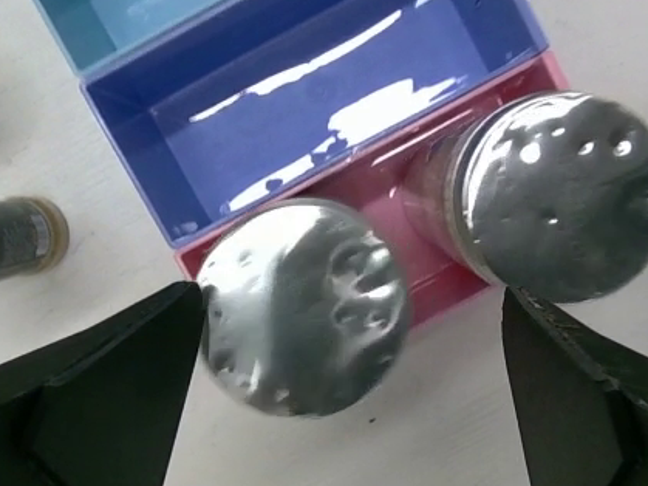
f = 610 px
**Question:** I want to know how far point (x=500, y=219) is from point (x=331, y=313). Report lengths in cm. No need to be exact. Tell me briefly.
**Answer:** distance from point (x=500, y=219) to point (x=331, y=313) is roughly 5 centimetres

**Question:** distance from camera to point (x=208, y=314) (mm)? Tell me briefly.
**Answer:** The estimated depth of point (x=208, y=314) from the camera is 159 millimetres.

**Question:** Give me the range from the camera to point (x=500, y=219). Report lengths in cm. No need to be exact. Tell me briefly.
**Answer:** Measured from the camera, point (x=500, y=219) is 16 centimetres away.

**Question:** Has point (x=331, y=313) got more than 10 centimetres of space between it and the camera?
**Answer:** Yes

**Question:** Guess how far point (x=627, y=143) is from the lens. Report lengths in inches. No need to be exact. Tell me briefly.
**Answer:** From where the picture was taken, point (x=627, y=143) is about 6 inches away.

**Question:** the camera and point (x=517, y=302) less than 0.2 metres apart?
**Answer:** Yes

